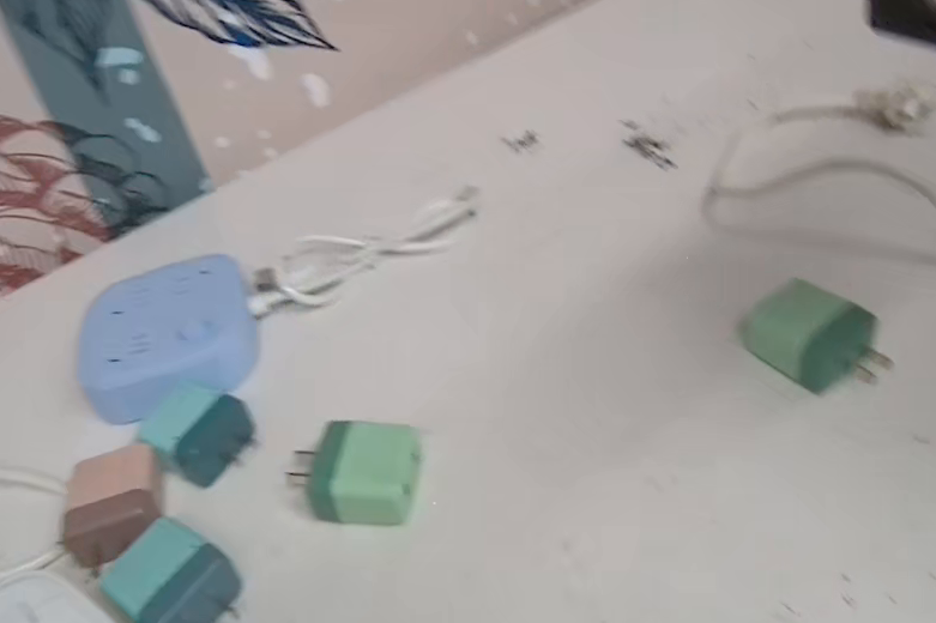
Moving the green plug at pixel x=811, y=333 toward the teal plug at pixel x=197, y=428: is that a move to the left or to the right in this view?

left

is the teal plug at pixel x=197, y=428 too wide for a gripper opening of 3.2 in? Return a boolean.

false

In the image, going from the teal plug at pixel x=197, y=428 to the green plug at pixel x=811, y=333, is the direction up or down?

up

